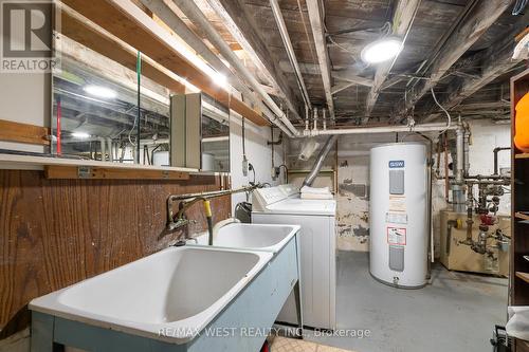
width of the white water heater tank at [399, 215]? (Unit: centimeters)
Just about 56.8 cm.
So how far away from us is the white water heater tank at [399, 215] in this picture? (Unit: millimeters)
It's 2785 mm away.
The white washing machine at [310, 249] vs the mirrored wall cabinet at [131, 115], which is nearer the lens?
The mirrored wall cabinet, by the look of it.
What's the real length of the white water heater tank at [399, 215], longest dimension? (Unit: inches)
56.2 in, roughly.
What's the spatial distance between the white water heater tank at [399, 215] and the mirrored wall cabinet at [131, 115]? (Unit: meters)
They're about 2.537 m apart.
